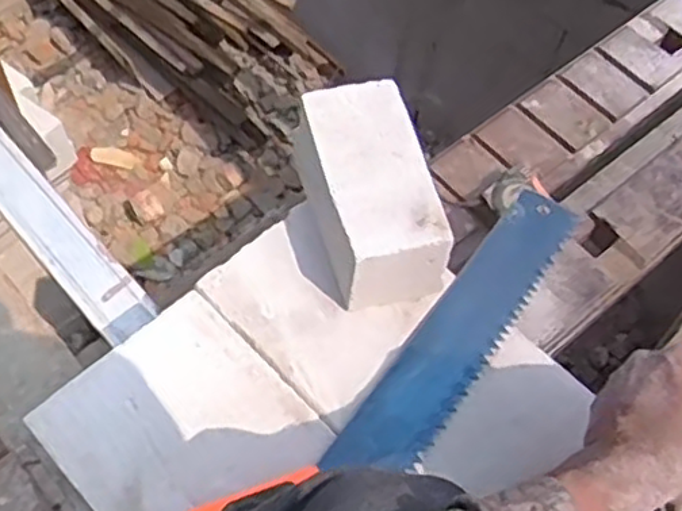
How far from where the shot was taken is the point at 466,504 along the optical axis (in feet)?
1.336

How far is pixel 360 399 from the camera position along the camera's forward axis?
72.0 centimetres

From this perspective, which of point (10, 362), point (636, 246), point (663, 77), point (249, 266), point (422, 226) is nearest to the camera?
point (422, 226)

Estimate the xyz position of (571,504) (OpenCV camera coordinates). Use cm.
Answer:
(11.5, 12.5, 39.7)

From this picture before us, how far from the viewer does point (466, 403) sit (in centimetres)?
72.1

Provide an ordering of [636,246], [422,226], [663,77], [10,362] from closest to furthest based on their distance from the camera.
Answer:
[422,226], [10,362], [636,246], [663,77]

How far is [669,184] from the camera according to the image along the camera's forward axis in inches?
41.15

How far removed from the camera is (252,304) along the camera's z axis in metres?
0.768

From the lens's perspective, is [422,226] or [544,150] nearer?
[422,226]

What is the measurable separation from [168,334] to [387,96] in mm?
315

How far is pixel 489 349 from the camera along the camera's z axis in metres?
0.755

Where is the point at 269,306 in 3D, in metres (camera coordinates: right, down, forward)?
(-0.069, 0.050, 0.771)

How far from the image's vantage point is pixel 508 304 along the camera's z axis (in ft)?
2.589

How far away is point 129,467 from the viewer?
0.680m

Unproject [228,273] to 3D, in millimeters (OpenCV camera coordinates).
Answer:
(-112, 18, 783)

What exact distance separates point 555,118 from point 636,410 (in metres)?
0.705

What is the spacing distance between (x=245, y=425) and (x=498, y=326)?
26.1 centimetres

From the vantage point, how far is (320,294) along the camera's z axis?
30.69 inches

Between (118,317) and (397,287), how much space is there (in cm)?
38.3

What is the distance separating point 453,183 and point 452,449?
1.343 feet

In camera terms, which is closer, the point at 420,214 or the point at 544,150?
the point at 420,214

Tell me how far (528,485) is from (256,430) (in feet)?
1.109

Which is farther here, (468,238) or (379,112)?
(468,238)
